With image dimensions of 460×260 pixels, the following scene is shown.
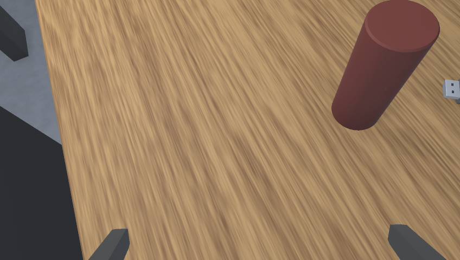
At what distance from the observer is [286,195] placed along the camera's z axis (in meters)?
0.202

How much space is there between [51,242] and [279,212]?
25.90 inches

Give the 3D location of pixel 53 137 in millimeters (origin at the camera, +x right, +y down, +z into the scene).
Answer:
(-790, 33, 1355)

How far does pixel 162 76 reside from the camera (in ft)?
0.839

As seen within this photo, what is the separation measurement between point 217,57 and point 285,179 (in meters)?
0.118

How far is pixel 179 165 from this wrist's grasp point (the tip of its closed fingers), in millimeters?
108

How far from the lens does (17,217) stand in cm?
59.7

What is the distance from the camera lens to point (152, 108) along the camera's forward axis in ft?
0.797

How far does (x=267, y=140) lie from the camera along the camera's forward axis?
22.0cm

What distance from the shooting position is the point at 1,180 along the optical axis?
599 mm

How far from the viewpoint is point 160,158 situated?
22.3 centimetres

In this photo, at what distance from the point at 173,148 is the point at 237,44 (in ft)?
0.351

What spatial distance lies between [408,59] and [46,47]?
29.6 centimetres

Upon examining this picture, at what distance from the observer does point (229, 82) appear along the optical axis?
246 mm

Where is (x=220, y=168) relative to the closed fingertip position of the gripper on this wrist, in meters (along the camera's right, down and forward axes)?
(-0.018, -0.016, 0.091)

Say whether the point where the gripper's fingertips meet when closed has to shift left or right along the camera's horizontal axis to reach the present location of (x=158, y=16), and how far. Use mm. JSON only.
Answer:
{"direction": "left", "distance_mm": 79}

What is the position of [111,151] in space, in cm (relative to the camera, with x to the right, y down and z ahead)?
(-9.0, 1.6, 23.0)

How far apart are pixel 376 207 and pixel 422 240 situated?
0.085 m

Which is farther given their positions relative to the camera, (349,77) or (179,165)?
(179,165)

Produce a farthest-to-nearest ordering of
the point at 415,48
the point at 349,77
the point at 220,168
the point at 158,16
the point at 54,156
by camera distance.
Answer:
1. the point at 54,156
2. the point at 158,16
3. the point at 220,168
4. the point at 349,77
5. the point at 415,48

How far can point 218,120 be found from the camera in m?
0.232

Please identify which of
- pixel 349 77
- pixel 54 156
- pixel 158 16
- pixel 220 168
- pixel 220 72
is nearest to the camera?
pixel 349 77

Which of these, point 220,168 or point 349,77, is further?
point 220,168

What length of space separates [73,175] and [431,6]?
0.321 metres

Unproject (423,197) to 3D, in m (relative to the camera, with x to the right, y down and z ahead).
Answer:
(0.123, 0.043, 0.192)
